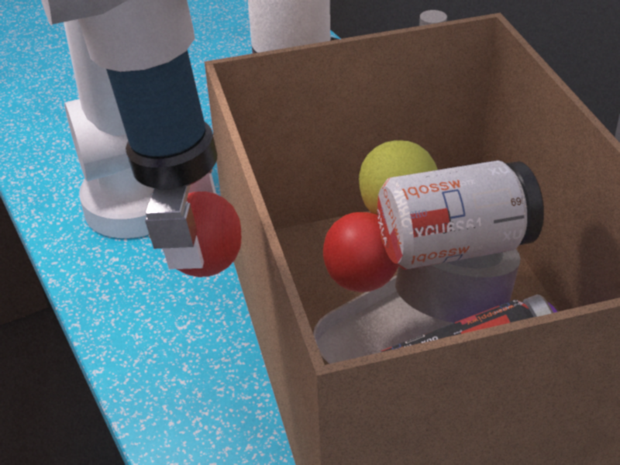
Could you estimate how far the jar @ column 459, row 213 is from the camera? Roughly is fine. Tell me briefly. Roughly 72 centimeters from the viewpoint.
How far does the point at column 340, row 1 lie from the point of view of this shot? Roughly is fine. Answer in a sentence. The depth is 339 centimeters.
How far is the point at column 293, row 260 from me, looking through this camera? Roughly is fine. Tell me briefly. 97 centimeters from the camera.
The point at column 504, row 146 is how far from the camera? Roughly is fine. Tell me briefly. 96 centimeters or so.
